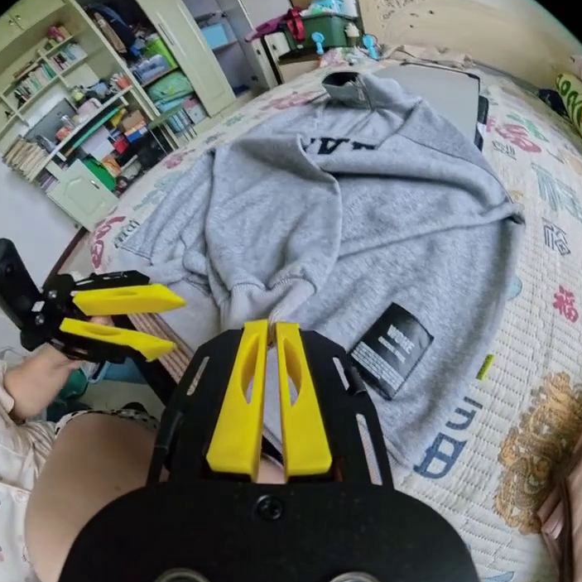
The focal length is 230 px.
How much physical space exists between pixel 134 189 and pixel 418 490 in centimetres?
130.3

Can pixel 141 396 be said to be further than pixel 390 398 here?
Yes

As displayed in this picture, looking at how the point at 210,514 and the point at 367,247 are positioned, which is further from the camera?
the point at 367,247

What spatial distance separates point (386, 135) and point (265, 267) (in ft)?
1.642

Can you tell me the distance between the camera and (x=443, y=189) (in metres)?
0.385

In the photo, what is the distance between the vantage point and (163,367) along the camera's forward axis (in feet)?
1.267

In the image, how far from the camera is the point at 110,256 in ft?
2.180

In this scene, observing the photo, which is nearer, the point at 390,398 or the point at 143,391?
the point at 390,398

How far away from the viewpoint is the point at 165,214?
0.601 metres

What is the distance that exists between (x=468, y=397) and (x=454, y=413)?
0.028 meters

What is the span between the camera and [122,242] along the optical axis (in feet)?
2.155

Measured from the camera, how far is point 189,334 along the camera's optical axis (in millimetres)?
362

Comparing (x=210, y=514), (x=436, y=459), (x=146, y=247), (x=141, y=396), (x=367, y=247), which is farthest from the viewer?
(x=141, y=396)

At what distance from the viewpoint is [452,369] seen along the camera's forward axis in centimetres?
23.8

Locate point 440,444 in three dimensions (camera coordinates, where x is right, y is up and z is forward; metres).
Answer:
(0.193, -0.181, 0.214)

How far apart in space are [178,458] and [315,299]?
0.294 m

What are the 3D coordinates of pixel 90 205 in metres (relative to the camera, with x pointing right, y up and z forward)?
(-2.492, 1.219, 2.207)

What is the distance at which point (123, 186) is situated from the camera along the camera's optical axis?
9.181 feet

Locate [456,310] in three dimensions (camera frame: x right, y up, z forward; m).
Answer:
(0.235, -0.019, 0.284)

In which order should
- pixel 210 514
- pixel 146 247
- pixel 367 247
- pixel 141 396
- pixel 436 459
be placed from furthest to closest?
pixel 141 396, pixel 146 247, pixel 367 247, pixel 436 459, pixel 210 514

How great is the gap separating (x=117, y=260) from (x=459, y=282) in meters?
0.804

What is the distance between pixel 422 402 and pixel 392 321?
10.8 centimetres

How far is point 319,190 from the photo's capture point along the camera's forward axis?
0.437m
